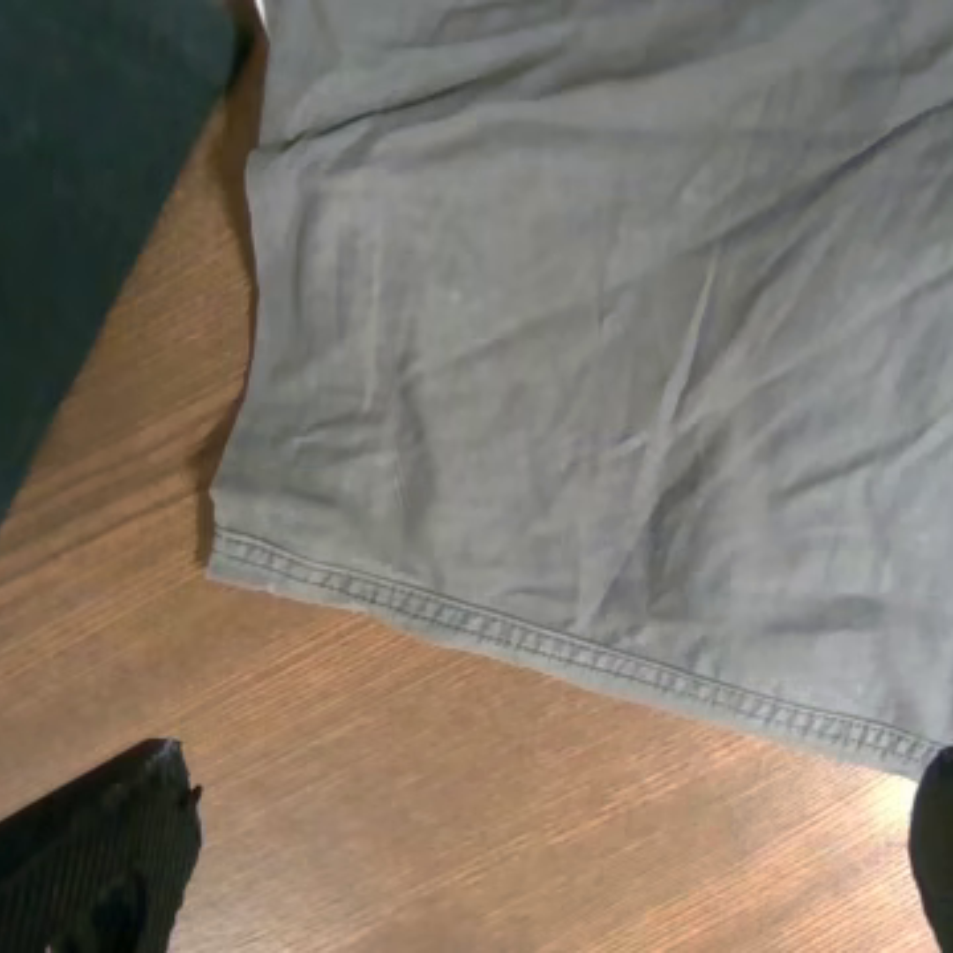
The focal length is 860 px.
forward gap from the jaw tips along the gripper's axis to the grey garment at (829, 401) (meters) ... 0.210
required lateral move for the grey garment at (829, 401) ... right
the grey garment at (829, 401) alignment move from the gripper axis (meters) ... right by 0.094; down by 0.029
